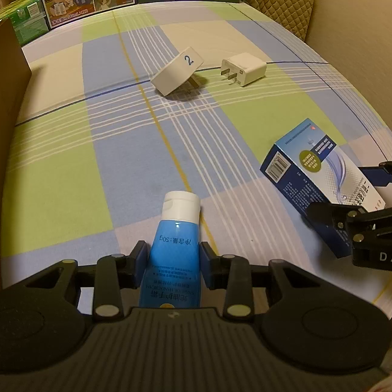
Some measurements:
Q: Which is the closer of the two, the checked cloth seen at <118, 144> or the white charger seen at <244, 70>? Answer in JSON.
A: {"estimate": "checked cloth"}
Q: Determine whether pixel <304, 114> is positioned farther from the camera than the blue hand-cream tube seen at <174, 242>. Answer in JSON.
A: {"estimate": true}
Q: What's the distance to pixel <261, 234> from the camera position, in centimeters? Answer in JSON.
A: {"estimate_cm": 18.2}
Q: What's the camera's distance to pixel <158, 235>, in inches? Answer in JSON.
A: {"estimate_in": 5.8}
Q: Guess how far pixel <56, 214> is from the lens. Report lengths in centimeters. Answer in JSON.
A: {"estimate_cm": 17.1}
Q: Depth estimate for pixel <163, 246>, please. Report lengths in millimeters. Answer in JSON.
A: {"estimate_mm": 140}
